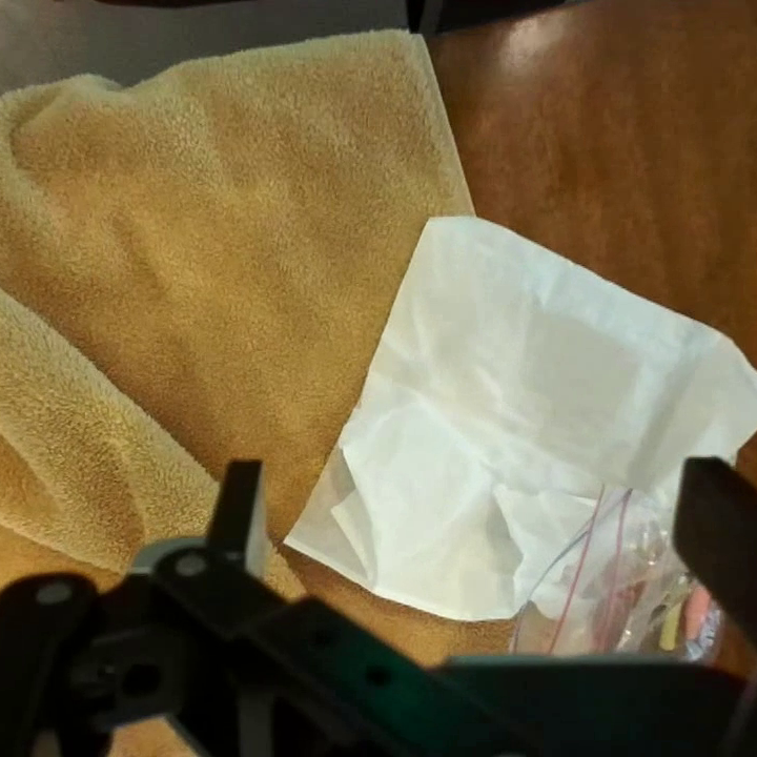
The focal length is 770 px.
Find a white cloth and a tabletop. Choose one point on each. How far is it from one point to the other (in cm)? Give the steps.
White cloth: at (493, 410), depth ≈ 39.6 cm
Tabletop: at (651, 137), depth ≈ 38.5 cm
Offset in the image plane ≈ 15.7 cm
Depth offset = 39.6 - 38.5 = 1.1 cm
Distance = sqrt(offset in the image plane^2 + depth offset^2) = sqrt(15.7^2 + 1.1^2) = 15.7 cm
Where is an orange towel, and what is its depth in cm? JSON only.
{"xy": [241, 264], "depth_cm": 40.5}
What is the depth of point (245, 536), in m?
0.126
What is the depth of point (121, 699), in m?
0.113
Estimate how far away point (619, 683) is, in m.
0.093
